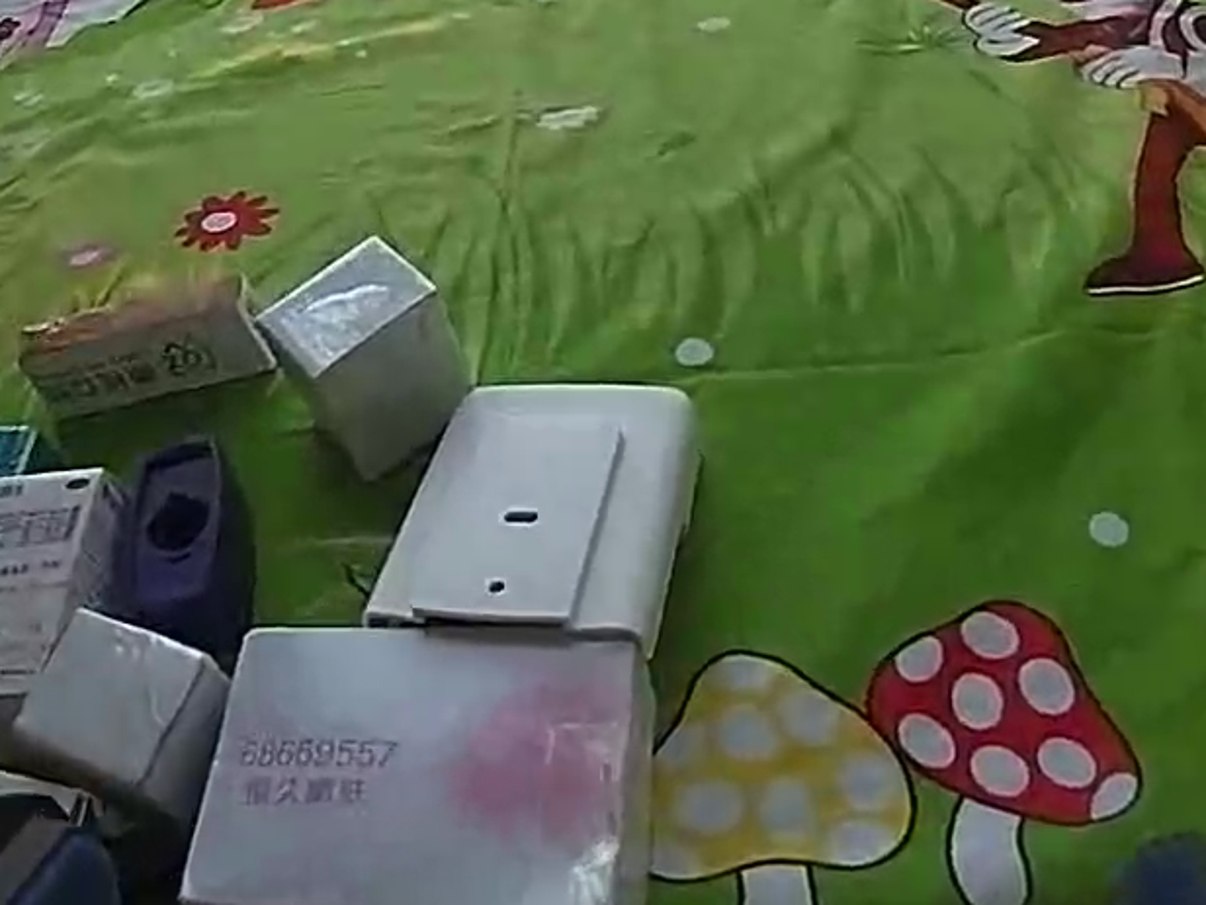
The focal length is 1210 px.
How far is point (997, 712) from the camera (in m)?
0.25
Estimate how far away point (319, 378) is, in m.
0.29
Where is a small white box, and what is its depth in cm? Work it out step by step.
Location: (366, 343)
Edges: (309, 402), (444, 309)
Span in pixels = sqrt((444 - 309)^2 + (402 - 309)^2) = 164 px
Actual span: about 4.1 cm
Depth = focal length * actual span / span in pixels = 1210 * 4.1 / 164 = 30.2 cm
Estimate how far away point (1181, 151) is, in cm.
34.8
